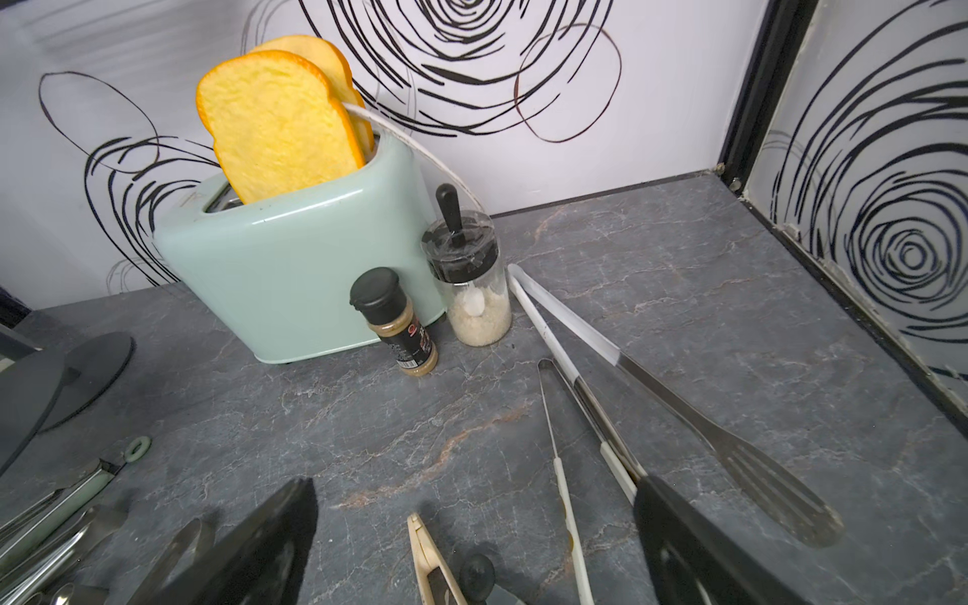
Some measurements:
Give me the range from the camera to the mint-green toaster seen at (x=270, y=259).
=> 27.2 cm
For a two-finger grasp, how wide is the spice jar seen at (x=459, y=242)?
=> 5.6 cm
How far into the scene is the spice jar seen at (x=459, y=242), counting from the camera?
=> 26.8 cm
